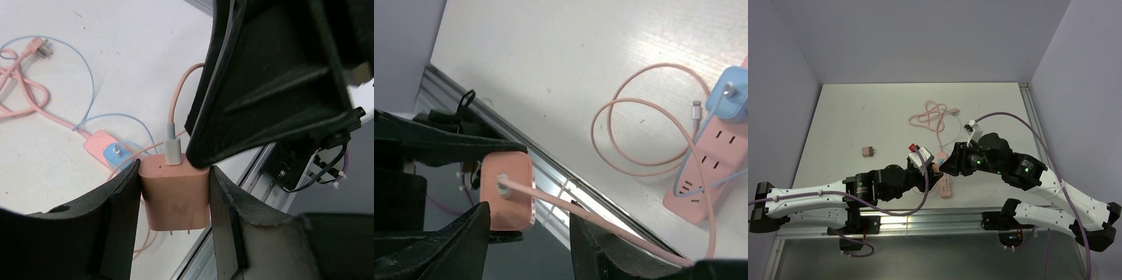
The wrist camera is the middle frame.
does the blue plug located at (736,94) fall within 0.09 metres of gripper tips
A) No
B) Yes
A)
